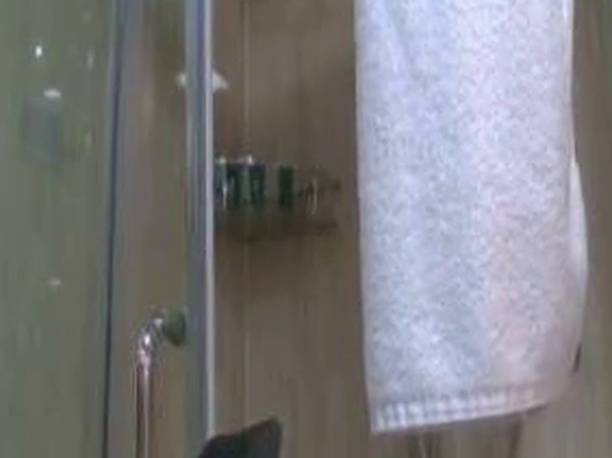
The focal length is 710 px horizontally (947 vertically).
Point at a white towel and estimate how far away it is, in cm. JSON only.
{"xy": [474, 220], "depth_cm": 47.6}
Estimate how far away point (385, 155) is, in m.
0.50
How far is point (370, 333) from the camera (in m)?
0.49
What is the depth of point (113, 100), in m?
0.58
